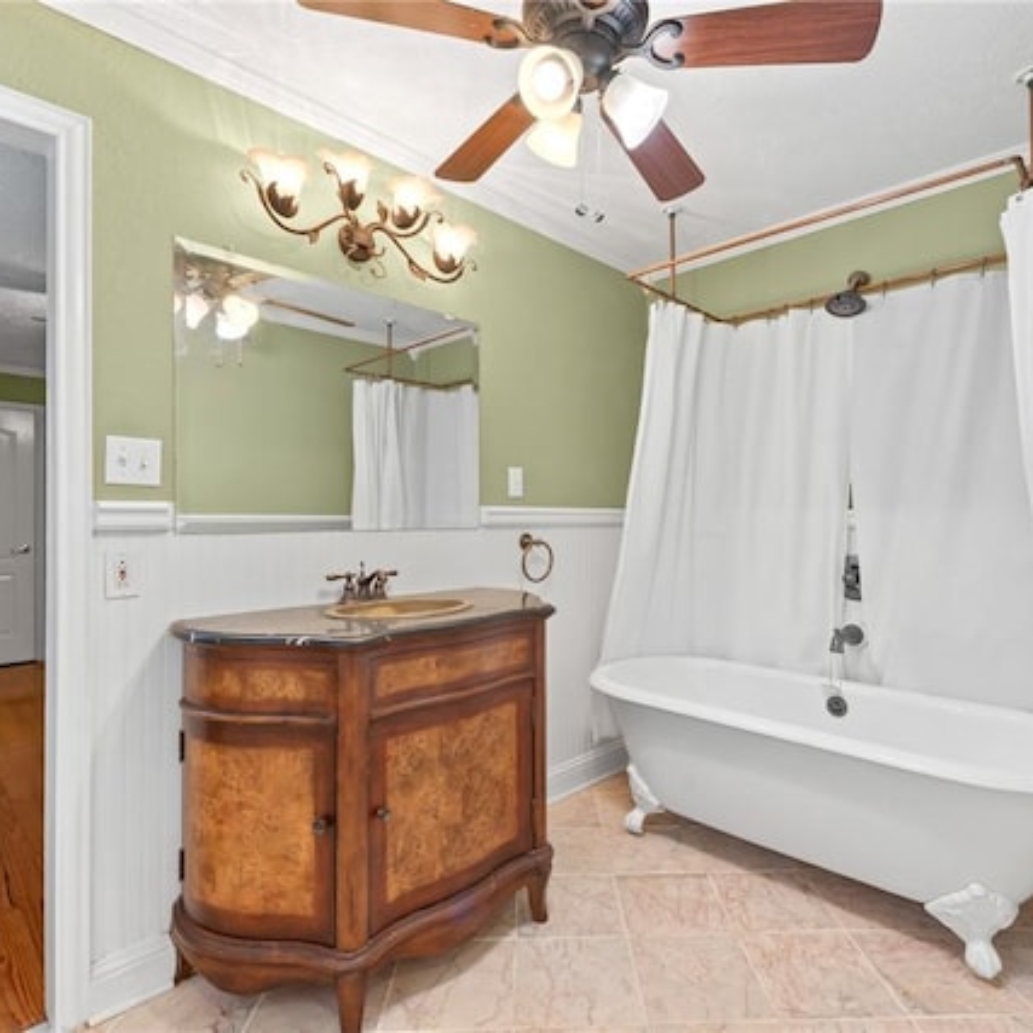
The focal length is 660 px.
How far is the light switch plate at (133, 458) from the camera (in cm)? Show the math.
Opposite edges: (104, 460), (163, 460)
True size ≈ 14.7 cm
Apparent size = 163 − 104 = 59 px
Distance from the camera = focal length × true size / apparent size = 660 × 14.7 / 59 = 164.4 cm
